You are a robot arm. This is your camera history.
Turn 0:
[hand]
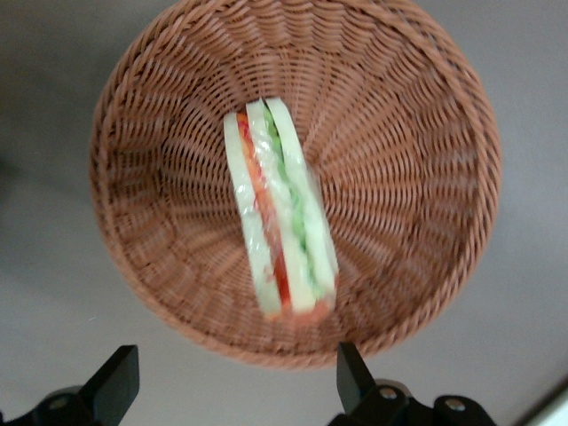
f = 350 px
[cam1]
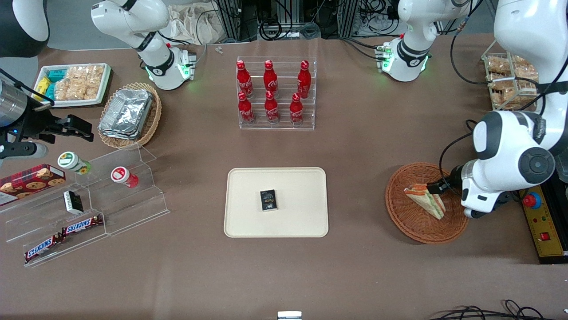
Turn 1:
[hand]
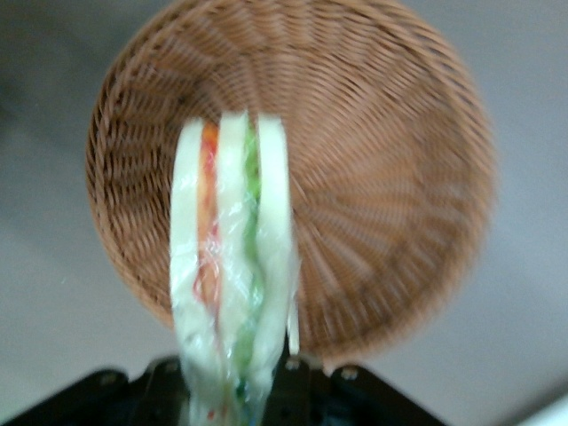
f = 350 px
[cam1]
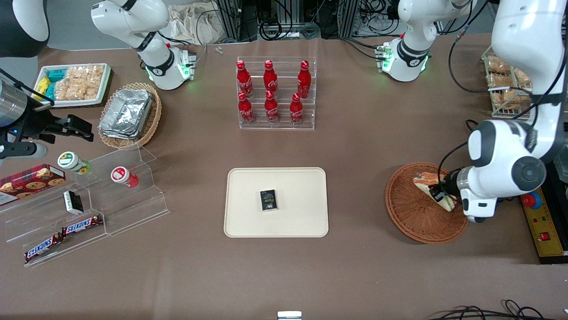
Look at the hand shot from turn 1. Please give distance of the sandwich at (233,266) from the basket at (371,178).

Close to 184 mm.

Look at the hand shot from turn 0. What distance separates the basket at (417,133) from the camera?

It's about 260 mm away.

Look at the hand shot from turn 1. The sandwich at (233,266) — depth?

The camera is 119 mm from the sandwich at (233,266).

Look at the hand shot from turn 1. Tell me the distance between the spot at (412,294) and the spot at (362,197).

Somewhere around 87 mm.

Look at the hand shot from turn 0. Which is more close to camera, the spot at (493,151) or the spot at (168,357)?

Closer: the spot at (493,151)

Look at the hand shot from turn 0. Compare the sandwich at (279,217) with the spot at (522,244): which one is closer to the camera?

It's the sandwich at (279,217).

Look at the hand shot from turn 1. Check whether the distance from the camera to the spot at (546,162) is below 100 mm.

No.

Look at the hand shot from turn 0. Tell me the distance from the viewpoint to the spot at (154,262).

Maybe 277 mm.

